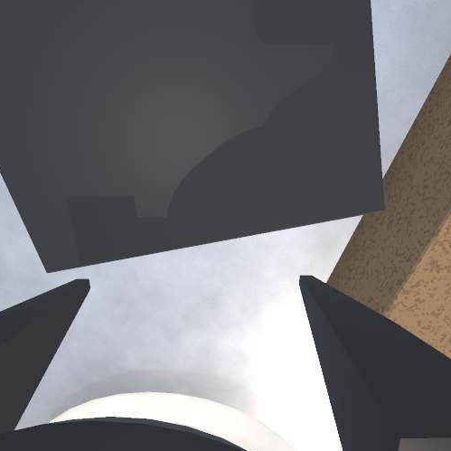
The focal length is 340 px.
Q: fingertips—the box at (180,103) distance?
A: 2.7 inches
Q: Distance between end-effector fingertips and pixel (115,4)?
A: 4.0 inches
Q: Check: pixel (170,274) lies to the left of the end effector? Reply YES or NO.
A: YES
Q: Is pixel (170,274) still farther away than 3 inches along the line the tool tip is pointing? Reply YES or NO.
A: YES
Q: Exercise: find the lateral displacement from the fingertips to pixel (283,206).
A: Right: 1.4 inches
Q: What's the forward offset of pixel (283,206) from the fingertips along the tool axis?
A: 0.4 inches
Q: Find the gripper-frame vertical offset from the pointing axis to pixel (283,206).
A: Up: 1.1 inches
